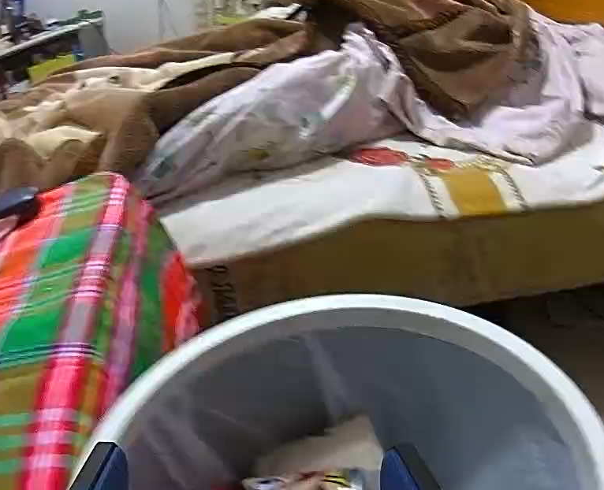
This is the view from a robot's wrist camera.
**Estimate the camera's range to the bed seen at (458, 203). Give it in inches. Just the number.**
24.9

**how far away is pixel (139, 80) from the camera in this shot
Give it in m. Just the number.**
1.067

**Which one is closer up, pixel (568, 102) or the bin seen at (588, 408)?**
bin seen at (588, 408)

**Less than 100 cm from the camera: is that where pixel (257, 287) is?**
yes

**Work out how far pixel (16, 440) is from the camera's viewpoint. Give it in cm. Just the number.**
20.8

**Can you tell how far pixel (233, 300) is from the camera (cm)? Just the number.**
62.9

